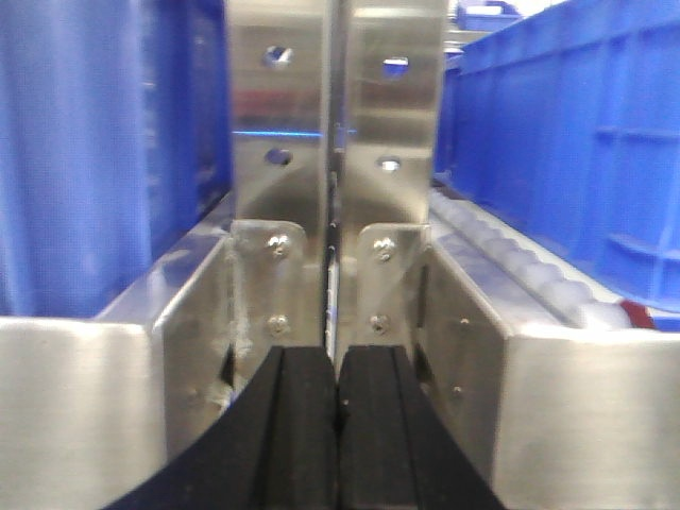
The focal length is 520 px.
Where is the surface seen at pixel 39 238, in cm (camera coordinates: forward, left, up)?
(19.9, 10.7, -0.3)

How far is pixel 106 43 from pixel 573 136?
273 millimetres

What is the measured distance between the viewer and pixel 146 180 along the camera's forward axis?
9.24 inches

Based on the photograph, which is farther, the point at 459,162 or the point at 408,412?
the point at 459,162

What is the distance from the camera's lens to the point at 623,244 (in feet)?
0.932

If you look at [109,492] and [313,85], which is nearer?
[109,492]

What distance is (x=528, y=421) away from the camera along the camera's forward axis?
0.179m

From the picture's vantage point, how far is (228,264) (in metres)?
0.284

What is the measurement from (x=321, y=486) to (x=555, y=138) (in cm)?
33.9

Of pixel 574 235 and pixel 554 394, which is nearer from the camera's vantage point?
pixel 554 394

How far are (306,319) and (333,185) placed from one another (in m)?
0.078

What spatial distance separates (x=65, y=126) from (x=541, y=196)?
0.310 m

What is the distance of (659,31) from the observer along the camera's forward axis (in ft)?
0.793

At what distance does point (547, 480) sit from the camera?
0.183 m

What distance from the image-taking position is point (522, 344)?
0.178 m

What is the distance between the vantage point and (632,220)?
0.916 feet

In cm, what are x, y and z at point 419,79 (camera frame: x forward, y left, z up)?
(25.8, -4.6, 7.5)
